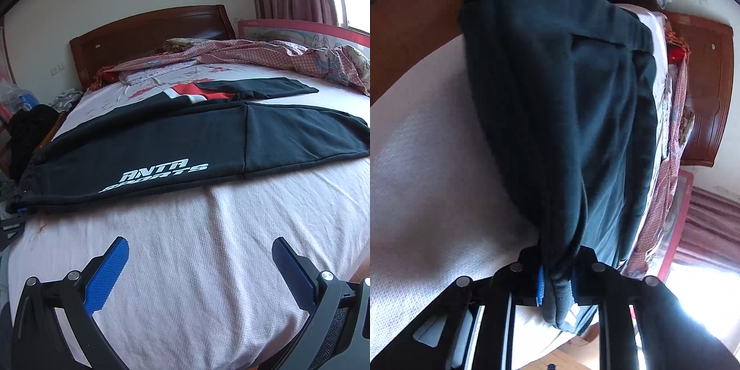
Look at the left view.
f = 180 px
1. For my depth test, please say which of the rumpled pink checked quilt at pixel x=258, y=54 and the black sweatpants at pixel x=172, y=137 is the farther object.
rumpled pink checked quilt
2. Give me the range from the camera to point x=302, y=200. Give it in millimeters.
158
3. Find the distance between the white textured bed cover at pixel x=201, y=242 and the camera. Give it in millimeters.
155
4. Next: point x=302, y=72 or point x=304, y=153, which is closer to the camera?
point x=304, y=153
